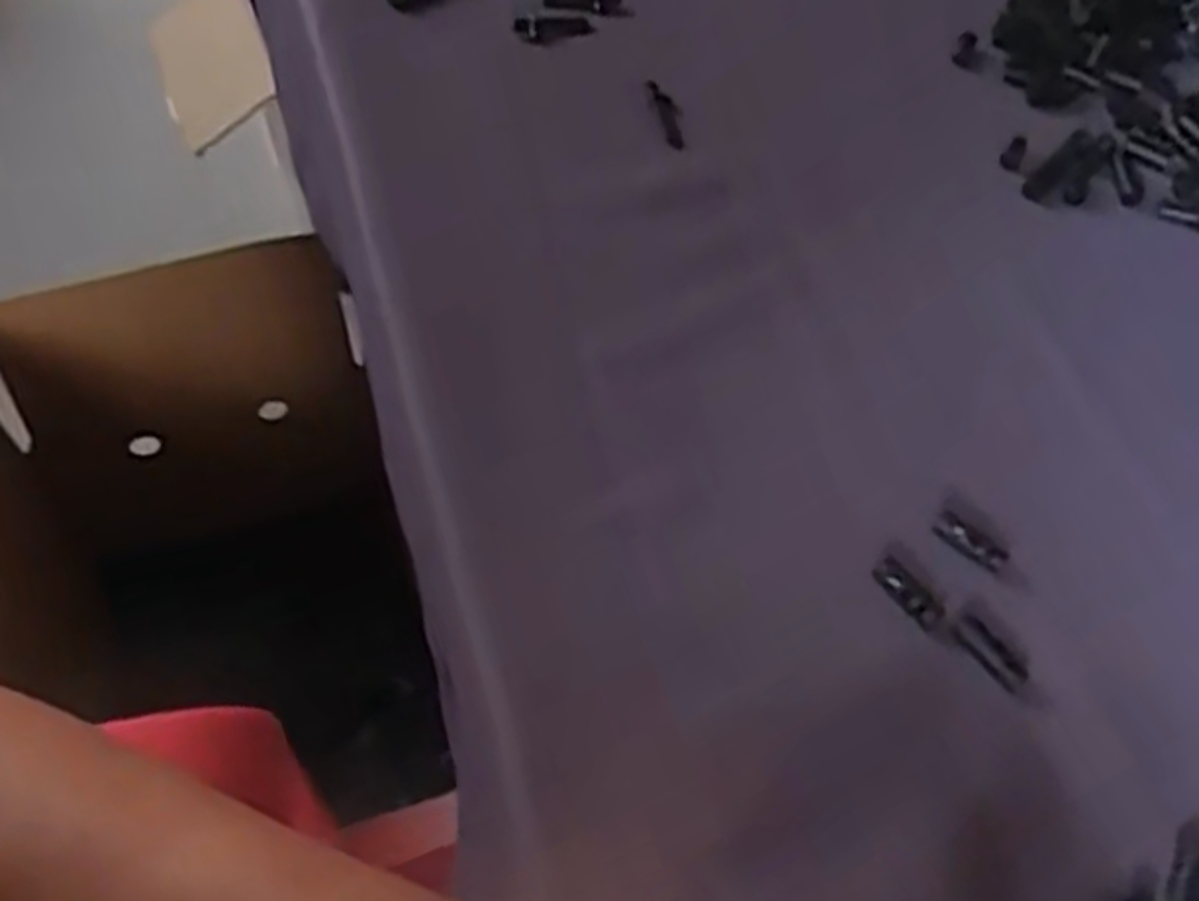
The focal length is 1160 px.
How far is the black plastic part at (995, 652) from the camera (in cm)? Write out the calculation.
Endpoints: (957, 618), (1024, 684)
Physical span ≈ 2.9 cm
Span in the image = √((1024 - 957)² + (684 - 618)²) = 94 px
Distance from the camera = focal length · physical span / span in the image = 1160 · 2.9 / 94 = 35.8 cm
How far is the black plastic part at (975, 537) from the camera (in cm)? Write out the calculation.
Endpoints: (936, 517), (1005, 565)
Physical span ≈ 2.7 cm
Span in the image = √((1005 - 936)² + (565 - 517)²) = 84 px
Distance from the camera = focal length · physical span / span in the image = 1160 · 2.7 / 84 = 37.3 cm
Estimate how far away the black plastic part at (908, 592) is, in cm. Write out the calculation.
Endpoints: (876, 562), (940, 624)
Physical span ≈ 2.8 cm
Span in the image = √((940 - 876)² + (624 - 562)²) = 89 px
Distance from the camera = focal length · physical span / span in the image = 1160 · 2.8 / 89 = 36.5 cm
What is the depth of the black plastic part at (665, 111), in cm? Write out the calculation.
Endpoints: (653, 80), (681, 150)
Physical span ≈ 3.2 cm
Span in the image = √((681 - 653)² + (150 - 80)²) = 75 px
Distance from the camera = focal length · physical span / span in the image = 1160 · 3.2 / 75 = 49.5 cm
